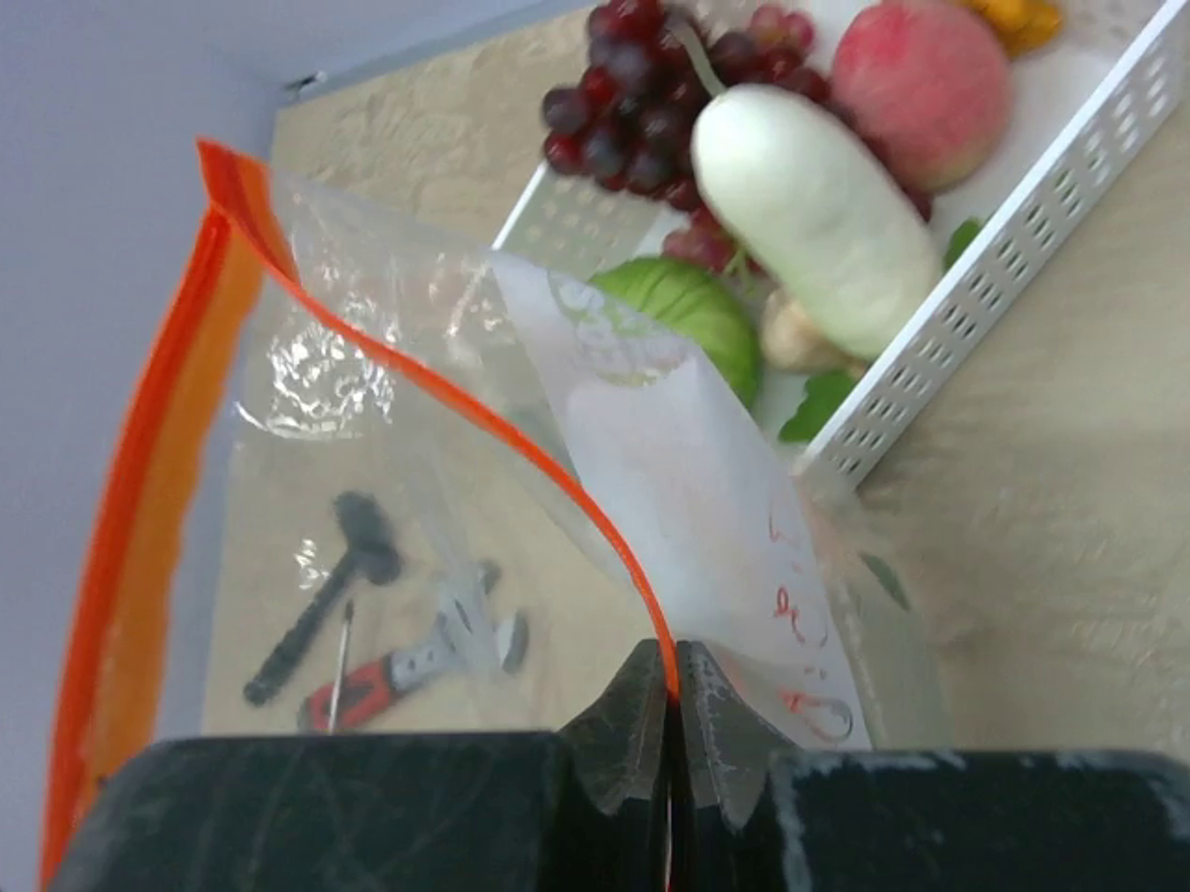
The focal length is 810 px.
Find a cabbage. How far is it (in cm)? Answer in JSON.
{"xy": [662, 287], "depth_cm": 35.3}
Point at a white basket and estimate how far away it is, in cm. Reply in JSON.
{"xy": [592, 231], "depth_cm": 43.1}
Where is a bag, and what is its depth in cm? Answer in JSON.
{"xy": [510, 510], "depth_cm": 50.4}
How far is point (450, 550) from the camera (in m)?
0.529
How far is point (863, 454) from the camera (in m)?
0.341
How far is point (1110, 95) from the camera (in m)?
0.256
